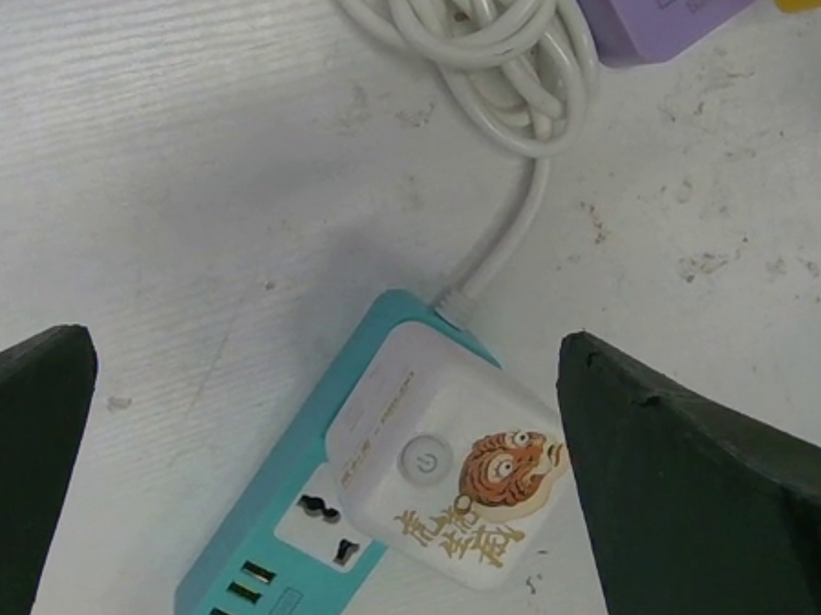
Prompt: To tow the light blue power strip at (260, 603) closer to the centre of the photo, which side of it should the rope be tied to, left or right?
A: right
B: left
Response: A

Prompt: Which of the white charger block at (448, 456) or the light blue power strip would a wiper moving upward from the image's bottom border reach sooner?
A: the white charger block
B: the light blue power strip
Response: B

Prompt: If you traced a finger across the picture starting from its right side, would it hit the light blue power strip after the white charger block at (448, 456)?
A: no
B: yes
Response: B

